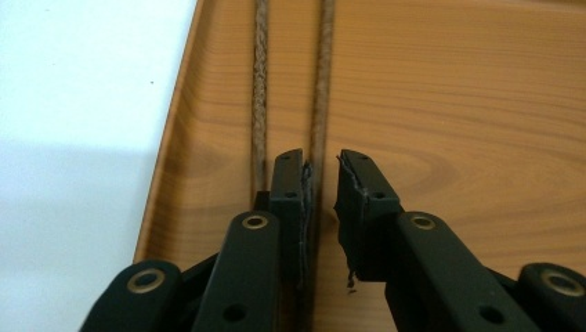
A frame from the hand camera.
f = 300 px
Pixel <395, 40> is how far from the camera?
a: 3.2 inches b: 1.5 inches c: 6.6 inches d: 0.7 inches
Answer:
c: 6.6 inches
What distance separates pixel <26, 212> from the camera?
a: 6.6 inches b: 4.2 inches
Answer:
b: 4.2 inches
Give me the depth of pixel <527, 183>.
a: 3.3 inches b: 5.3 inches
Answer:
b: 5.3 inches
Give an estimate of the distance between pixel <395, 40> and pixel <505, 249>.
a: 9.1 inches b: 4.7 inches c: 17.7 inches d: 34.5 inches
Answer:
b: 4.7 inches
